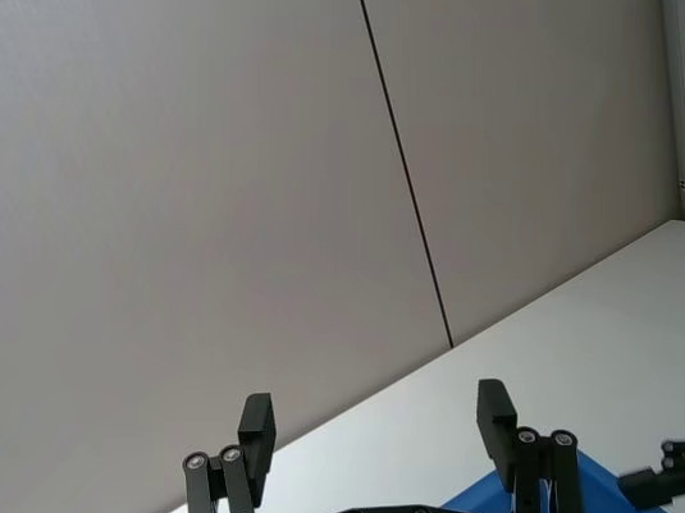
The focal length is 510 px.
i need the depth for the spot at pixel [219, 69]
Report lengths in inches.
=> I'd say 17.4 in.
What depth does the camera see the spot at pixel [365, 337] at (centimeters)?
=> The depth is 55.9 cm.
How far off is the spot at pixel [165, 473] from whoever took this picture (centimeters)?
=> 48.9 cm.
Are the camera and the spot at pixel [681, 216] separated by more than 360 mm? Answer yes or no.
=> yes
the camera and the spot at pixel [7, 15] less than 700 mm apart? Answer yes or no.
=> yes
